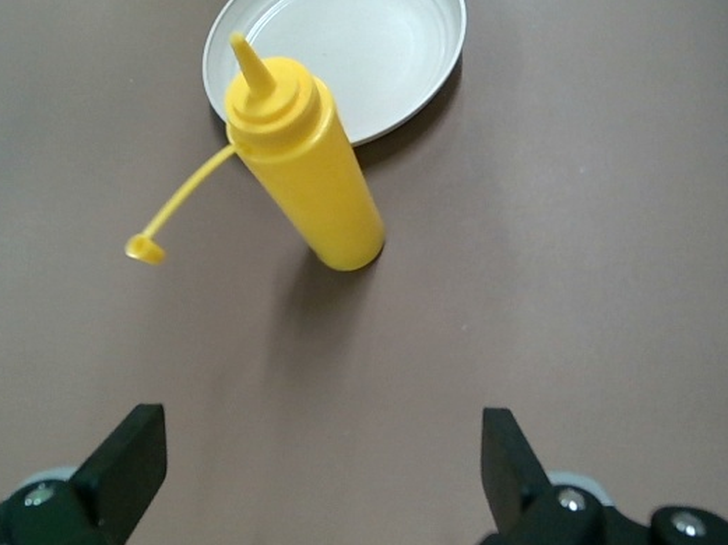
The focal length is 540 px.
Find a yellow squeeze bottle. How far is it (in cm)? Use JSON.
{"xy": [284, 126], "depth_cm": 21.3}
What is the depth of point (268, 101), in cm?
21.2
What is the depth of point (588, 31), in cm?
37.6
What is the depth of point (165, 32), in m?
0.468
